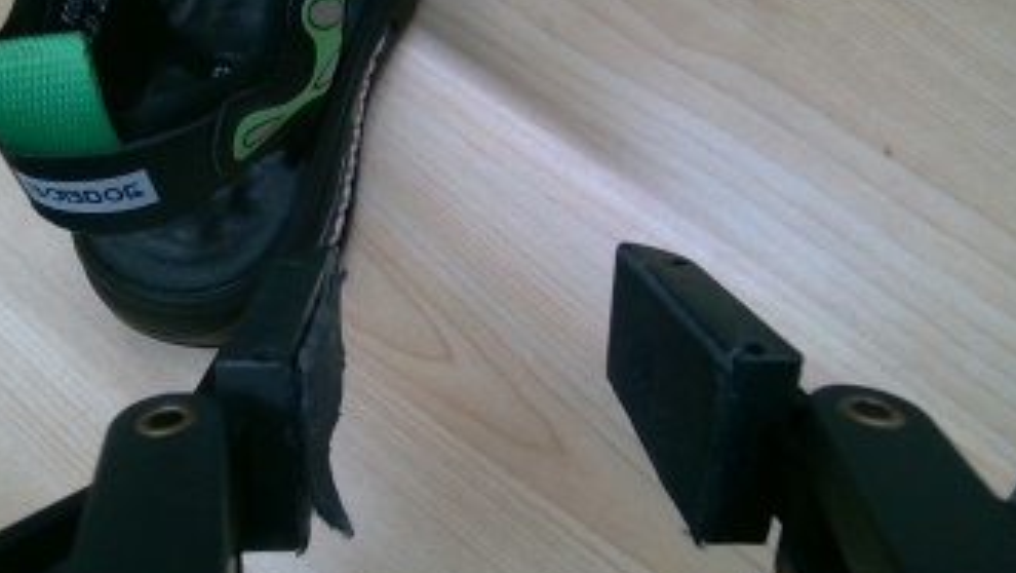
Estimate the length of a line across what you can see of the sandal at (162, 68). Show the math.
True size ≈ 8.5 cm
Endpoints: (7, 21), (360, 130)
Size in pixels = sqrt((360 - 7)^2 + (130 - 21)^2) = 369 px
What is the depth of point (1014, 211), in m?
0.20
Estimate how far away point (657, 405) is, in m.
0.09
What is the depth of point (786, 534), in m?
0.07
